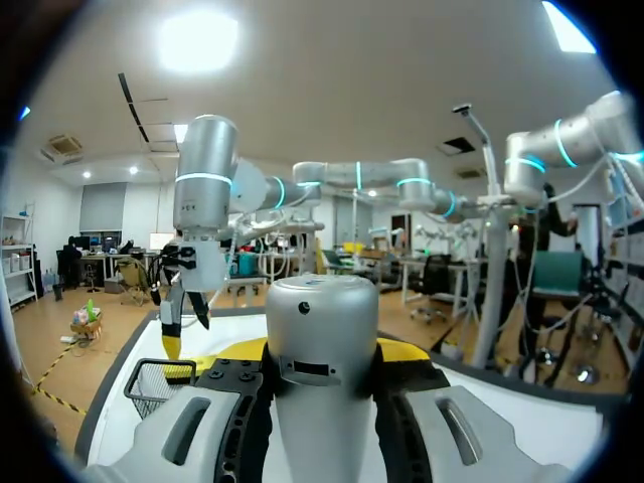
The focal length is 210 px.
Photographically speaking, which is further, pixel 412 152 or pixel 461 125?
pixel 412 152

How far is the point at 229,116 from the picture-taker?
2184 millimetres

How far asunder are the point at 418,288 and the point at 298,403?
303.0 cm

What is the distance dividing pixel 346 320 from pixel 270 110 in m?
2.833

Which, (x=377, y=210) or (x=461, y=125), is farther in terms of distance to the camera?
(x=377, y=210)

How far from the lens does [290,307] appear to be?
0.076 m

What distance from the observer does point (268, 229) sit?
160.4 cm

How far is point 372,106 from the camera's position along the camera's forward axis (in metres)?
2.077

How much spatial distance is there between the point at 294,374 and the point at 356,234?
16.930 feet

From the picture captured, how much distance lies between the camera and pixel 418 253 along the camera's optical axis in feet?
11.627

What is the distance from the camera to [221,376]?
0.064 m

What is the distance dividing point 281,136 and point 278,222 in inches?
80.80

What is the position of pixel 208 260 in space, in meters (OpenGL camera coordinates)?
(-0.174, -0.016, -0.280)

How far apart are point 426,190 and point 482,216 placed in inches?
16.41

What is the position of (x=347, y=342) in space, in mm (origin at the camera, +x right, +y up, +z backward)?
(8, -35, -74)

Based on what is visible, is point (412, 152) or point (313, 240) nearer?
point (313, 240)

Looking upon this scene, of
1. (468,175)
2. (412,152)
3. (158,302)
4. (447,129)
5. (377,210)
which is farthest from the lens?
(377,210)

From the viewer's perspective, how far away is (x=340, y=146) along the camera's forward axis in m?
3.242

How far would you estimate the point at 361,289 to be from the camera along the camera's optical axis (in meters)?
0.081

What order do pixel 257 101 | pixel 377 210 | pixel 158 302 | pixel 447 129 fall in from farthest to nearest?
1. pixel 377 210
2. pixel 447 129
3. pixel 257 101
4. pixel 158 302

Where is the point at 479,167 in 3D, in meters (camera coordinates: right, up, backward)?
(2.999, 1.610, -3.195)

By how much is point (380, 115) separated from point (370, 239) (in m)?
3.401

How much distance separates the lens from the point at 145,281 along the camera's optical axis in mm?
2497
